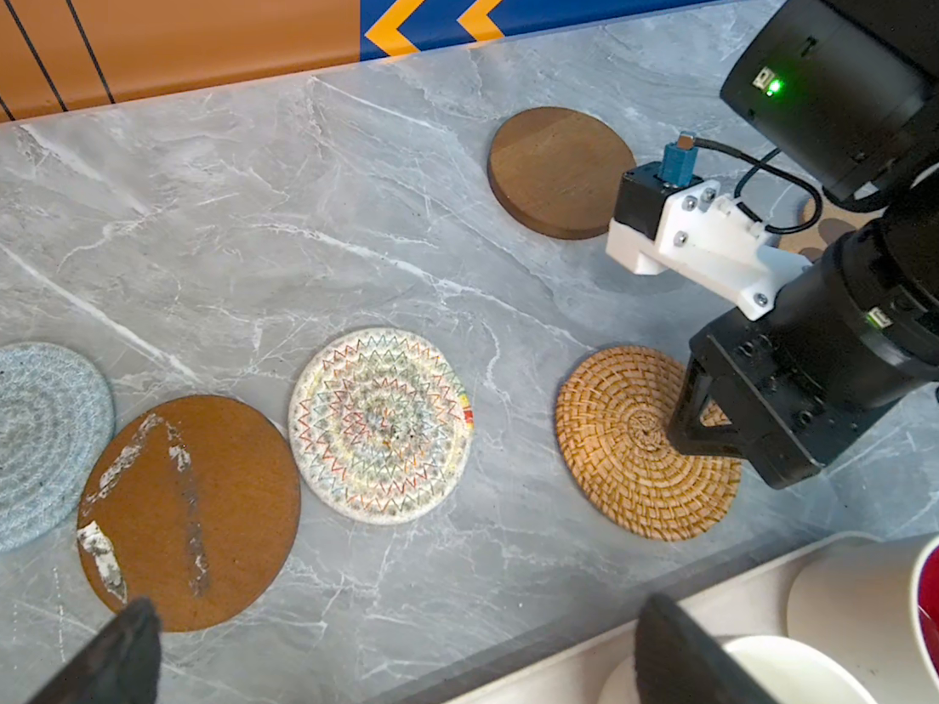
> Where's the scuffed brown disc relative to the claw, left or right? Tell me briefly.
Left, I think.
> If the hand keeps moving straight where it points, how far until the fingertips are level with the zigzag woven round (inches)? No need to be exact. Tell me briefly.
Looks like 8 in.
